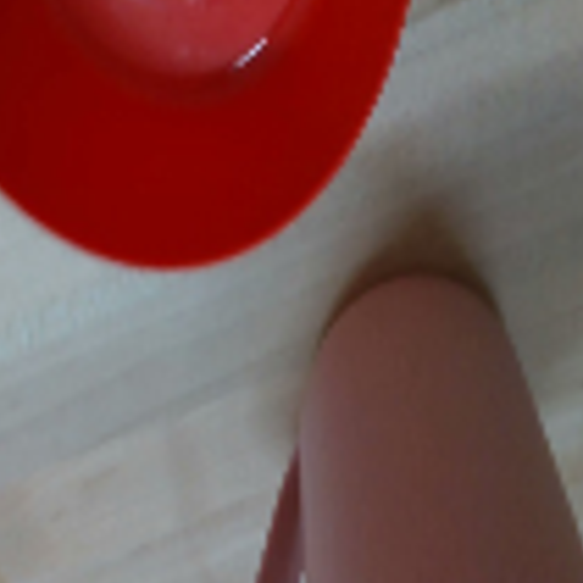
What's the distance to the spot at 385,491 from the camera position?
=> ~16.1 cm
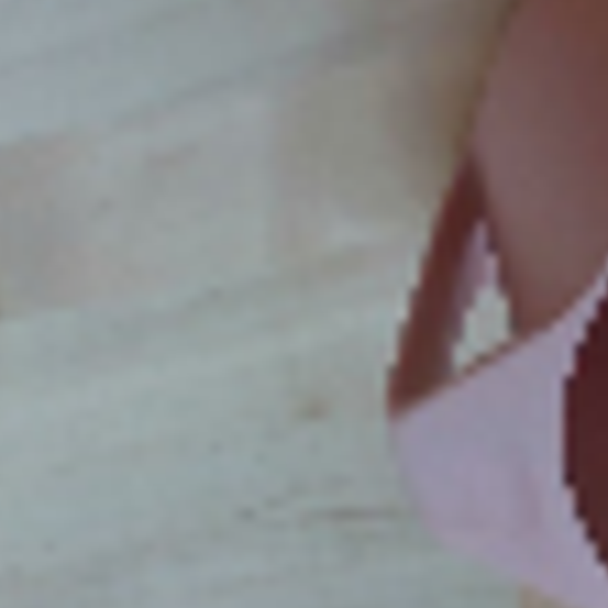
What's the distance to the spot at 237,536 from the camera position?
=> ~37.0 cm
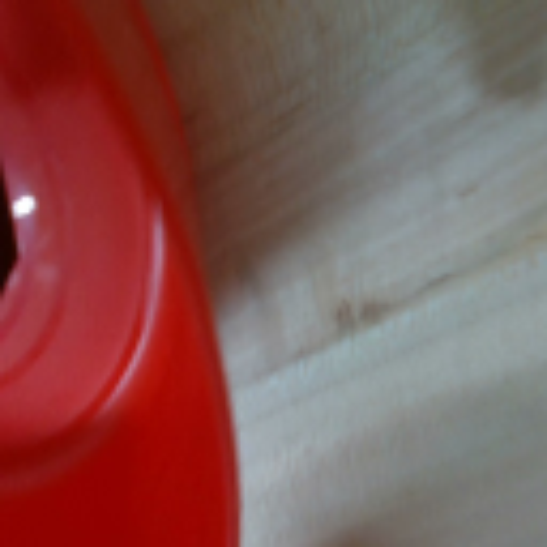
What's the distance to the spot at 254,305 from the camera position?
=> ~9.8 cm
